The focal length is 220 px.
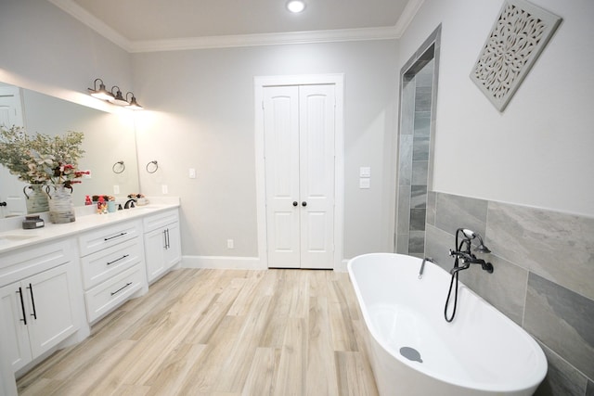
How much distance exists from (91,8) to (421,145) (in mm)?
3695

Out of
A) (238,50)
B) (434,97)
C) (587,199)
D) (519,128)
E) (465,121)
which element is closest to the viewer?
(587,199)

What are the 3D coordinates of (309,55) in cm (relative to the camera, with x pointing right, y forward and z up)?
(15, 264, 174)

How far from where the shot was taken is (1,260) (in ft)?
4.15

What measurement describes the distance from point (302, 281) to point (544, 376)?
6.82 feet

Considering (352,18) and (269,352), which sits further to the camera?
(352,18)

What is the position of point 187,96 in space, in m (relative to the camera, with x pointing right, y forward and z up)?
(-1.43, 2.82, 1.31)

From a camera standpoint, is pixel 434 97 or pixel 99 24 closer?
pixel 434 97

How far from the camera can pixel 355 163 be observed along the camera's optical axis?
2.71 metres

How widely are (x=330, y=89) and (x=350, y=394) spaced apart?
9.33 feet

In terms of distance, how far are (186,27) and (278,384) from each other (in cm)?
349

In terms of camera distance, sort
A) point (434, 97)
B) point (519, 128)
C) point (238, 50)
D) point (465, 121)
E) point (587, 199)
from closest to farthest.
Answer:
point (587, 199) → point (519, 128) → point (465, 121) → point (434, 97) → point (238, 50)

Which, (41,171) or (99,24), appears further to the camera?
(99,24)

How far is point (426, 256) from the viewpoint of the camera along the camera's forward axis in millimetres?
1864

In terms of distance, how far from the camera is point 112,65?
8.54ft

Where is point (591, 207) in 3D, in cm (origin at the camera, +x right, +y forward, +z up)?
(105, 77, -3)

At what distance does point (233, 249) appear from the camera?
9.79 feet

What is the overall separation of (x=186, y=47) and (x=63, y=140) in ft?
5.66

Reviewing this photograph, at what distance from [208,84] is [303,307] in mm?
2868

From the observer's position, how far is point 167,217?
8.98 ft

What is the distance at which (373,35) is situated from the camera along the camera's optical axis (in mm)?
2523

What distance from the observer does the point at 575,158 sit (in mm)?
818

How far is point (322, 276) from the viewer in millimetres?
2742
